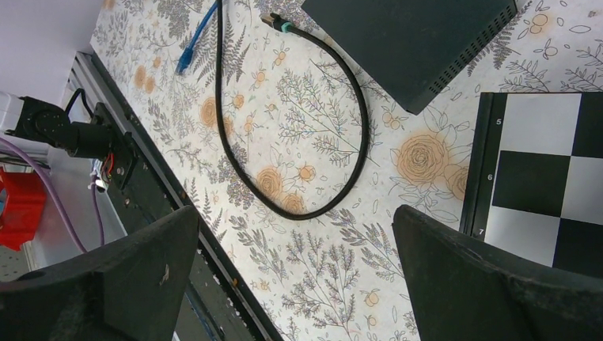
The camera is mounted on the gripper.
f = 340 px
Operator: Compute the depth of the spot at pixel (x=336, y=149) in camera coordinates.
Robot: 33.3 centimeters
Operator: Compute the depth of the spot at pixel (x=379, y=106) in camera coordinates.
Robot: 30.8 centimeters
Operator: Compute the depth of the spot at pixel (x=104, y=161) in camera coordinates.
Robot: 61.5 centimeters
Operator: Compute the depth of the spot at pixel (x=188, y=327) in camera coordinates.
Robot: 45.3 centimeters
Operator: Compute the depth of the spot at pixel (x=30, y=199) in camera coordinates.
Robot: 82.3 centimeters
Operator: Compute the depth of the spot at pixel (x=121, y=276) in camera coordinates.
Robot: 8.5 centimeters
